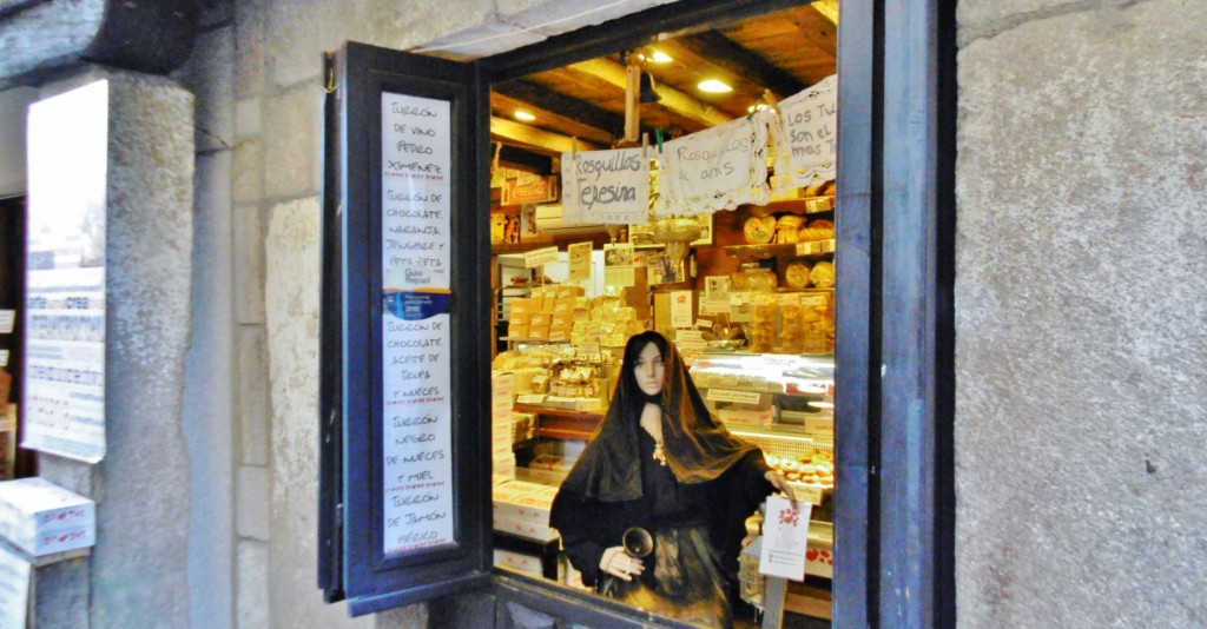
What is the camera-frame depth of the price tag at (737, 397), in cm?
396.1
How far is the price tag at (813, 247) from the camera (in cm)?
548.8
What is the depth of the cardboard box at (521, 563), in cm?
306.1
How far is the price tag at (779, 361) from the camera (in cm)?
399.0
